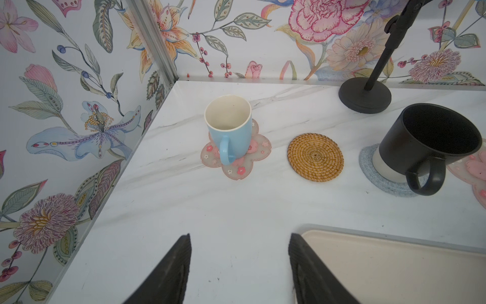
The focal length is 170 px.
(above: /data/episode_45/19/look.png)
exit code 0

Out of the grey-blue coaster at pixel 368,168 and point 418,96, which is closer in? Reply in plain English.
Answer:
Looks like the grey-blue coaster at pixel 368,168.
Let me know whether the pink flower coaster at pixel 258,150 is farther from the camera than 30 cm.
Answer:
yes
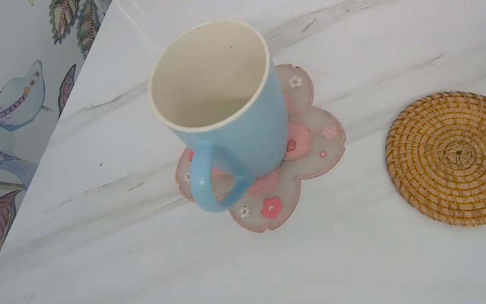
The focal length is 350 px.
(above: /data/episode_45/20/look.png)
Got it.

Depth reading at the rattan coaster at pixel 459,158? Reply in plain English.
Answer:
It's about 25.1 cm away.
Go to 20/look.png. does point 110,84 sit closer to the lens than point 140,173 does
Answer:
no
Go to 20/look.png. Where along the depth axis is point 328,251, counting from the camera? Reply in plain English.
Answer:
Close to 26.2 cm.
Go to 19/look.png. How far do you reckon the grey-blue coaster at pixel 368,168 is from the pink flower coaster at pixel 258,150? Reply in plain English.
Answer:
roughly 21.0 cm
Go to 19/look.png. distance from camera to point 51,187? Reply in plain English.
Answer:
I'd say 30.2 cm.
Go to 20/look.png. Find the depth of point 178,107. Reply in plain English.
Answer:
About 25.9 cm.
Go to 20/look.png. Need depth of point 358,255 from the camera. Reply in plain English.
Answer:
I'd say 25.3 cm.
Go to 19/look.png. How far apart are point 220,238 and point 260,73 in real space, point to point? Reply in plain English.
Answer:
Around 44.0 cm.
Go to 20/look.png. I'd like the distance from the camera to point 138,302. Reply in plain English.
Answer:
It's about 29.7 cm away.
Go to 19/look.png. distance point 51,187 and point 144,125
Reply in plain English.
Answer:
roughly 24.3 cm
